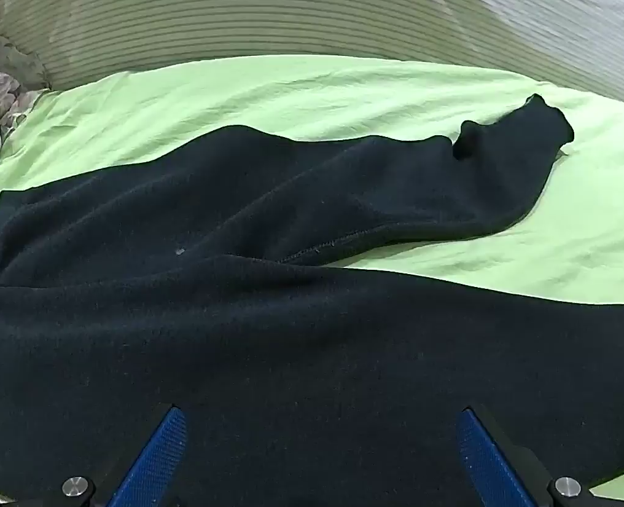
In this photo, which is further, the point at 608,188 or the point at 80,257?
the point at 608,188

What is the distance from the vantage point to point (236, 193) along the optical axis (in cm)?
31.3

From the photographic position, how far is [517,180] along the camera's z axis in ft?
1.115

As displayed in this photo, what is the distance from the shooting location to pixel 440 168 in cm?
35.9

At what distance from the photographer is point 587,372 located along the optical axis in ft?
0.635

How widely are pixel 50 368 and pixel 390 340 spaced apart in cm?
21.8

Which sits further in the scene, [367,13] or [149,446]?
[367,13]

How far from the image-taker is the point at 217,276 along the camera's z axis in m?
0.232

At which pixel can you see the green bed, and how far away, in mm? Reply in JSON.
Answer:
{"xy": [604, 211], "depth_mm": 314}

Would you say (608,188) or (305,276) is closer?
(305,276)

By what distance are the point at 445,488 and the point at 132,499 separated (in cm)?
15.0

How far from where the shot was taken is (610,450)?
155 millimetres

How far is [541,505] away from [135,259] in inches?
11.00

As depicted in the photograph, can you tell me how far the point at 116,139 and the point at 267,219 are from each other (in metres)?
0.243

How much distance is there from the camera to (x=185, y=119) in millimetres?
404

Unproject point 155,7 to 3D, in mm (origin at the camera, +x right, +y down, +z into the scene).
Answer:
(-231, -375, 440)

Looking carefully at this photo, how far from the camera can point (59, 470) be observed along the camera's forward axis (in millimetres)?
151

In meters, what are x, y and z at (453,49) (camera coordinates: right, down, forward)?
(0.227, -0.345, 0.529)
